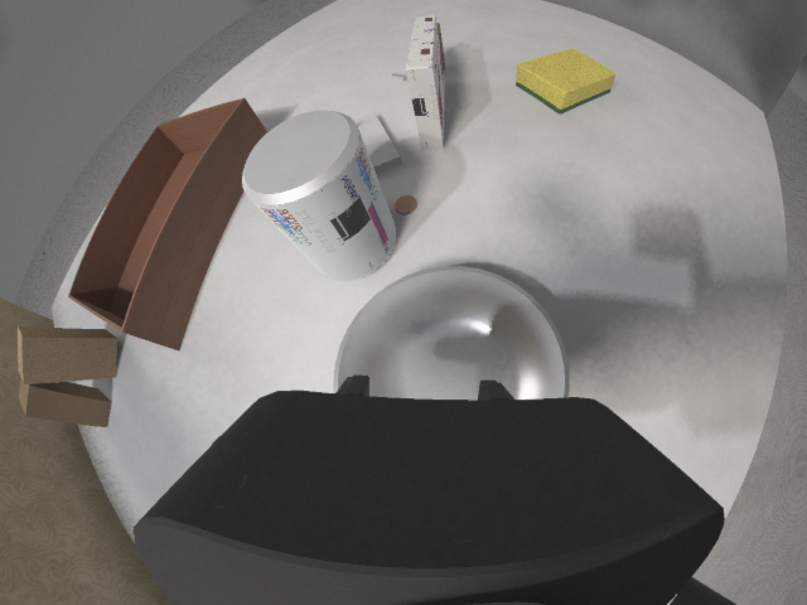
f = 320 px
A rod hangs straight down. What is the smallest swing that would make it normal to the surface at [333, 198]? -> around 90°
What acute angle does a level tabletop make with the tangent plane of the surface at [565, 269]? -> around 0°
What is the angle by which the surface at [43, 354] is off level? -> around 90°
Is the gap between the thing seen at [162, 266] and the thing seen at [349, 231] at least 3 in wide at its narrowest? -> yes
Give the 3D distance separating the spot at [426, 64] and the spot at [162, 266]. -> around 11 in
